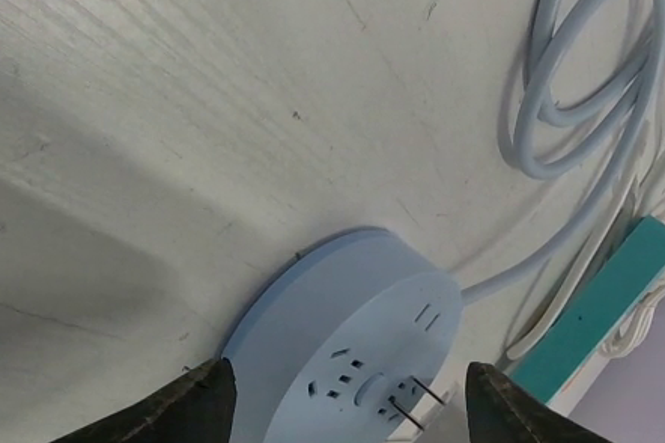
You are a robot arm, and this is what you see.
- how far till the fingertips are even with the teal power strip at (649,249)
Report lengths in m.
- 0.201 meters
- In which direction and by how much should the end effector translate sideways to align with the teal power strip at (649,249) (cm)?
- right: 19.2 centimeters
